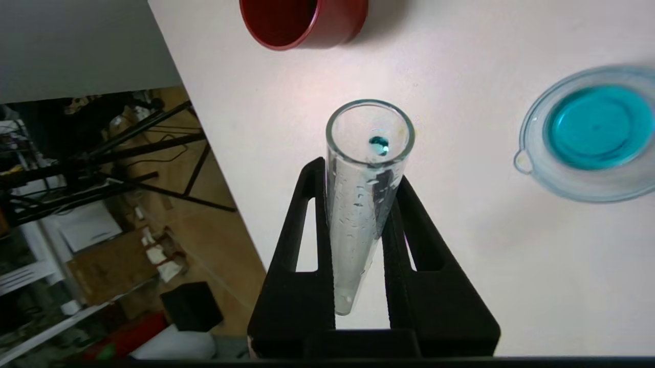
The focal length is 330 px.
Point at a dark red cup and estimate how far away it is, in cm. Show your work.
Pixel: (287, 23)
Opposite edges: (246, 25), (362, 25)
Apparent span = 362 − 246 = 116 px
Actual span ≈ 10.4 cm
Distance from the camera = focal length × actual span / apparent span = 330 × 10.4 / 116 = 29.6 cm
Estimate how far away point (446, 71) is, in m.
0.286
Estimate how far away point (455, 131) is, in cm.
29.7
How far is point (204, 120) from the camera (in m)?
0.477
